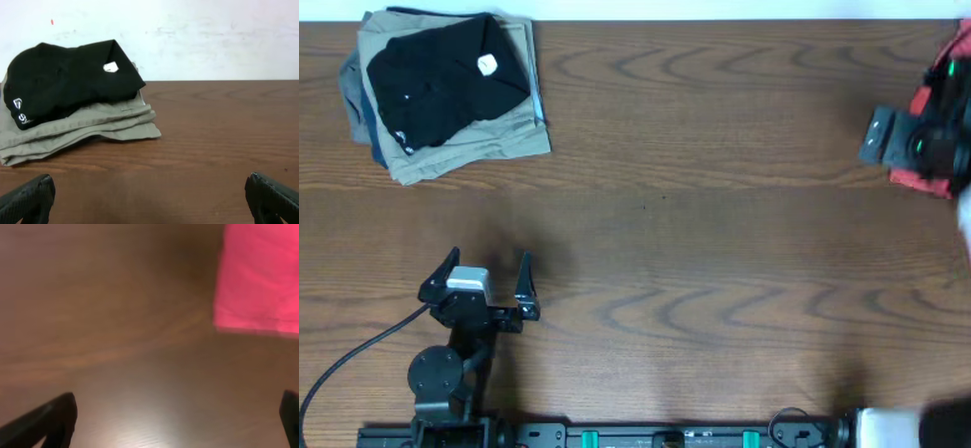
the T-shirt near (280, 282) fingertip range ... 30.7cm
